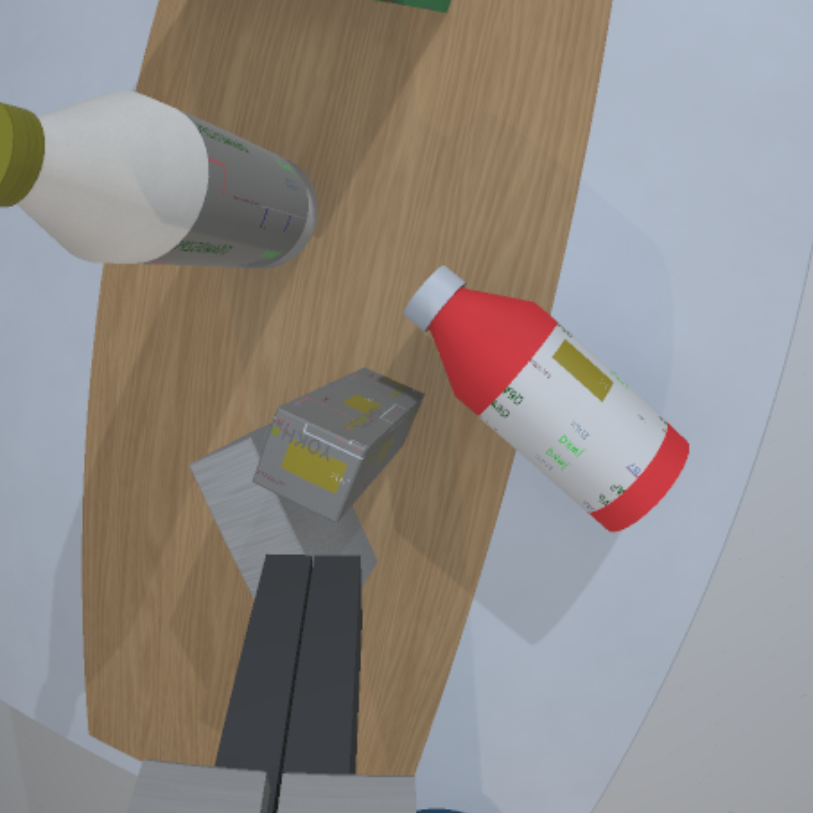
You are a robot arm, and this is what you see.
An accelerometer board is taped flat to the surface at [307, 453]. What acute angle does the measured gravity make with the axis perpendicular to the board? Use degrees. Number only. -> 0
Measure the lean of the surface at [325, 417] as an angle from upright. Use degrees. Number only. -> 0
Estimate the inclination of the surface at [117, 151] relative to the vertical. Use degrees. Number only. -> 25
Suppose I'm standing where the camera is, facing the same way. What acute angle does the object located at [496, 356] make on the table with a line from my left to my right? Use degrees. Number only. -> 39
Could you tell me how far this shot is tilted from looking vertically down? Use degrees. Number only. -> 15
